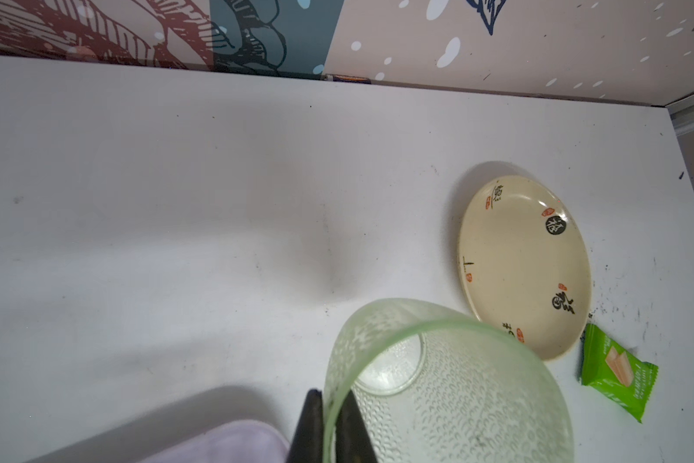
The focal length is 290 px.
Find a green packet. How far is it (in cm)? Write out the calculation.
Position in the image: (615, 373)
Edges: (601, 392), (627, 352)
Apparent size = √((627 − 601)² + (392 − 352)²) = 48 px
Real size ≈ 4.5 cm
Depth = focal length × real size ÷ apparent size = 290 × 4.5 ÷ 48 = 27.2 cm
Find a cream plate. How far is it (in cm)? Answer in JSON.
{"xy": [523, 257], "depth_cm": 27.2}
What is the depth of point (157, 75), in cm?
19.9
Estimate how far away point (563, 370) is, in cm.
26.9
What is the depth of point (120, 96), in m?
0.189
